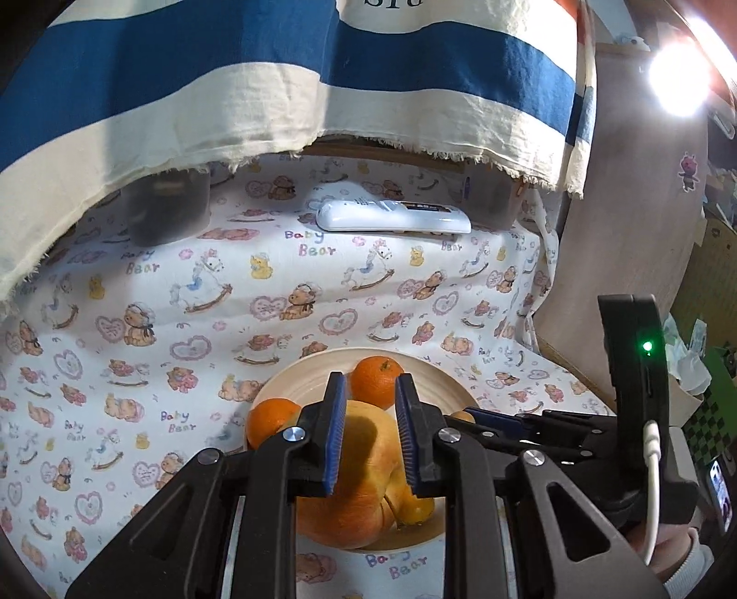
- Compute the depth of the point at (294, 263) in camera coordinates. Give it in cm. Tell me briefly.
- In this image, the depth of the point at (294, 263) is roughly 19.8 centimetres.
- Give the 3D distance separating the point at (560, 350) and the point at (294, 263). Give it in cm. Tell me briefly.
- The point at (560, 350) and the point at (294, 263) are 40.2 centimetres apart.
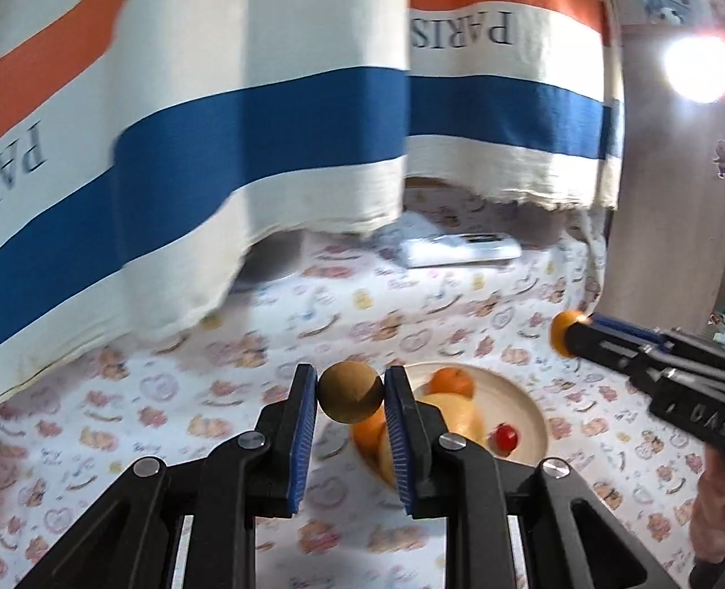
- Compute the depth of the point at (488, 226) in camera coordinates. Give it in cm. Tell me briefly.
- In this image, the depth of the point at (488, 226) is roughly 45.8 centimetres.
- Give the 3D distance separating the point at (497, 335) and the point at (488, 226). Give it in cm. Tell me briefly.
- The point at (497, 335) and the point at (488, 226) are 15.1 centimetres apart.
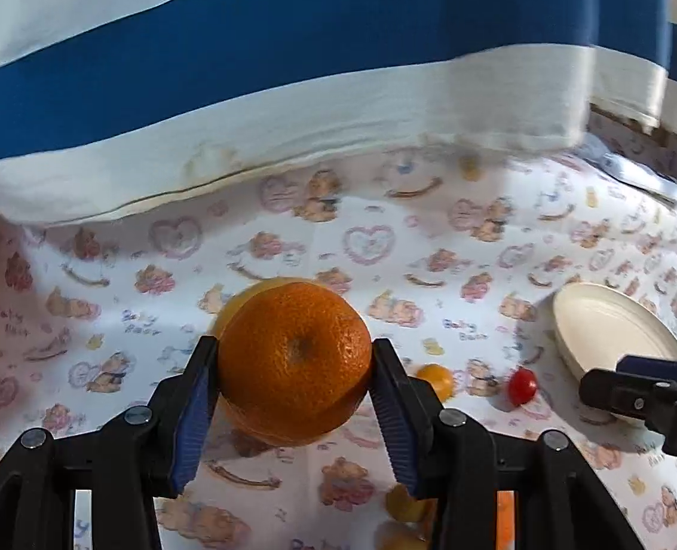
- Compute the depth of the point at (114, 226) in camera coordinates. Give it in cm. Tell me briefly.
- In this image, the depth of the point at (114, 226) is roughly 21.3 centimetres.
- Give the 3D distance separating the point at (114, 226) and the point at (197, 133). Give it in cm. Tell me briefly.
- The point at (114, 226) and the point at (197, 133) are 10.8 centimetres apart.
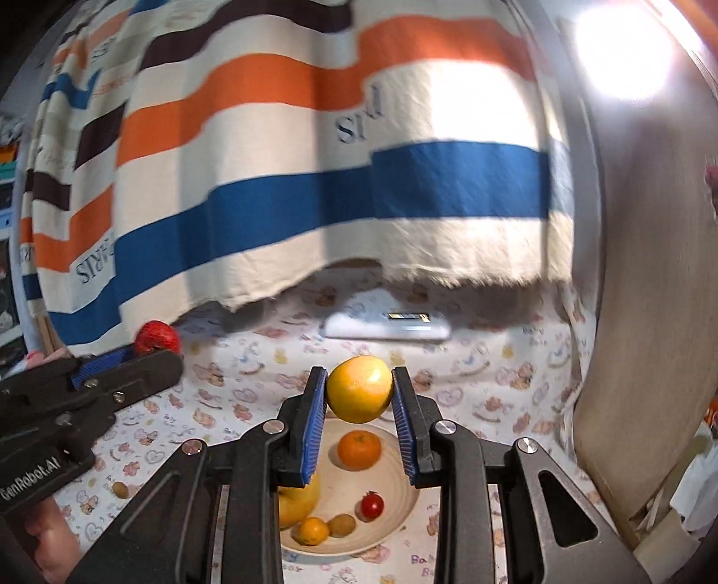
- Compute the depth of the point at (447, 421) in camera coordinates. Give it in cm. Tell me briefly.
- In this image, the depth of the point at (447, 421) is roughly 8.1 centimetres.
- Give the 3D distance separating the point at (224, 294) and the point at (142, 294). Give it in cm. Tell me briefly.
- The point at (224, 294) and the point at (142, 294) are 9.7 centimetres apart.
